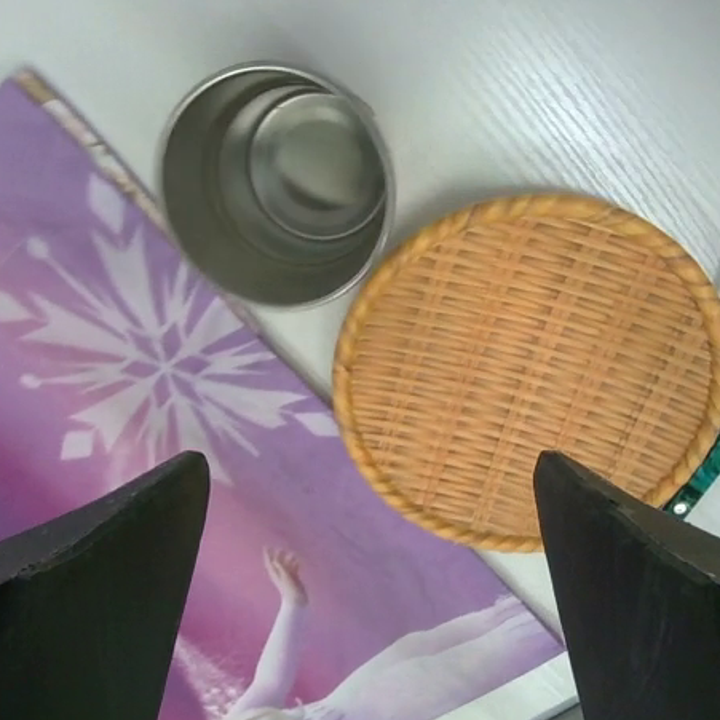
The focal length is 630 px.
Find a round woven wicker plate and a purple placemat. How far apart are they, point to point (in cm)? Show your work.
Round woven wicker plate: pixel (538, 323), depth ≈ 27.8 cm
Purple placemat: pixel (56, 355), depth ≈ 31.7 cm
Offset across the image ≈ 23.6 cm
Depth offset = 31.7 - 27.8 = 3.9 cm
Total distance = √(offset across the image² + depth offset²) = √(23.6² + 3.9²) = 23.9 cm
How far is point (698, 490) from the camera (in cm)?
30.2
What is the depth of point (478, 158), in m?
0.265
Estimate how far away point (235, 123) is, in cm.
25.4
